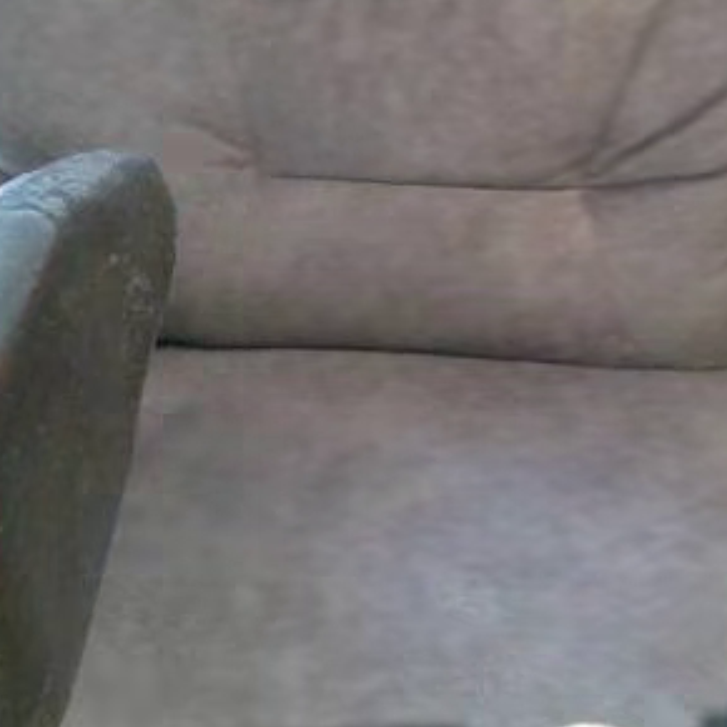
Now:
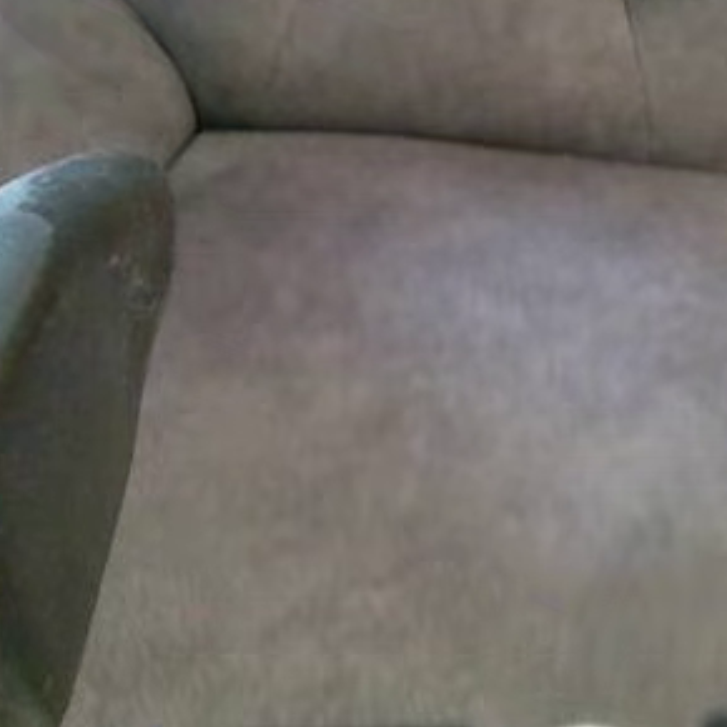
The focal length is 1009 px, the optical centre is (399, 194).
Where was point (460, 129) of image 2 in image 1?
[422, 340]
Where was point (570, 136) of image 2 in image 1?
[537, 343]
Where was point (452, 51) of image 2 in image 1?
[410, 264]
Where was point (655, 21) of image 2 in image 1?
[618, 223]
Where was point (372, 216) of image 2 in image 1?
[334, 469]
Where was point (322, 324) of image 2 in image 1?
[284, 629]
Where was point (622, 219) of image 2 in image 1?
[597, 450]
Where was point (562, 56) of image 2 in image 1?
[525, 263]
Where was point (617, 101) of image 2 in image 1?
[584, 306]
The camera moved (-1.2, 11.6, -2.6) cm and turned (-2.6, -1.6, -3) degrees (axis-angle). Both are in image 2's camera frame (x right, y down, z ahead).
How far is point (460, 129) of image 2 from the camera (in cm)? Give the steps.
Match in image 1: (422, 340)
Lens distortion: small
With the camera's turn undone = (422, 340) rotated by (2.6, 1.6, 3) degrees = (444, 295)
Disparity in y = 295 − 129 = 166 px
Pixels from centre = 295 − 194 = 101 px
Depth = (focal length × move down − pixels from centre × move ahead) ÷ disparity = (1009 × 11.6 − 101 × (-2.6)) ÷ 166 = (11704.4 − (-262.6)) ÷ 166 = 11967 ÷ 166 = 72.1 cm
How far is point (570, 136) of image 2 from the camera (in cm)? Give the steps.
Match in image 1: (537, 343)
Lens distortion: small
With the camera's turn undone = (537, 343) rotated by (2.6, 1.6, 3) degrees = (558, 305)
Disparity in y = 305 − 136 = 169 px
Pixels from centre = 305 − 194 = 111 px
Depth = (focal length × move down − pixels from centre × move ahead) ÷ disparity = (1009 × 11.6 − 111 × (-2.6)) ÷ 169 = (11704.4 − (-288.6)) ÷ 169 = 11993 ÷ 169 = 71.0 cm
